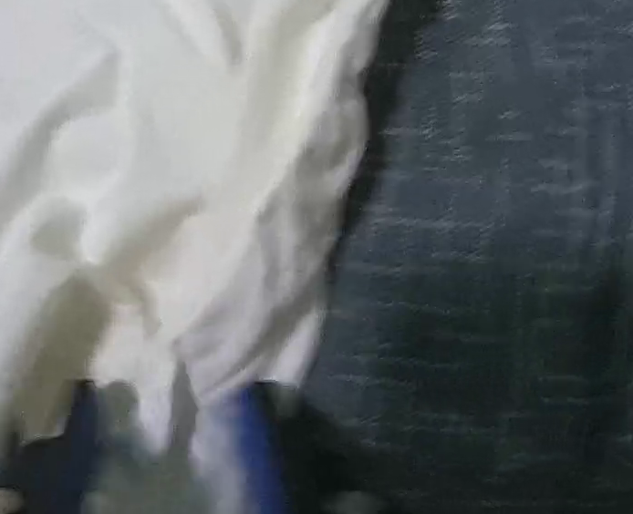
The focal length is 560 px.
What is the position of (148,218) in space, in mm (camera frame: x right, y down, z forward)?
(-37, -9, 120)

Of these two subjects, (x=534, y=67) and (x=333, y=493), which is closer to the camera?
(x=333, y=493)

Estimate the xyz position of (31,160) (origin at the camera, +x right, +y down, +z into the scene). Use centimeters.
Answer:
(-7.1, -2.5, 12.7)

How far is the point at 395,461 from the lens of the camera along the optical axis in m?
0.111

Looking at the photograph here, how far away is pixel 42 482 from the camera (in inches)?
3.02

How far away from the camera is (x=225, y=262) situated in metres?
0.114

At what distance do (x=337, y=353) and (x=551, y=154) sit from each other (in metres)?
0.064

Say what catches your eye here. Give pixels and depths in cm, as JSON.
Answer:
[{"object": "shirt", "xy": [81, 40], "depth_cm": 13.1}]

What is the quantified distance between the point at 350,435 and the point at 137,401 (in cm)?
4.6

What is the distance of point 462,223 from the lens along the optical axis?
117 mm

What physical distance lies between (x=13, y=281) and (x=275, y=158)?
0.219ft

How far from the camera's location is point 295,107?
0.118 metres

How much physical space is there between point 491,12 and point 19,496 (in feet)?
0.467

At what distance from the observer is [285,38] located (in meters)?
0.121

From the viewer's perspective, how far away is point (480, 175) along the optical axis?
0.119m

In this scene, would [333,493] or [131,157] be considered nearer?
[333,493]

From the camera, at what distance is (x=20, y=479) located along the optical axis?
0.253 ft
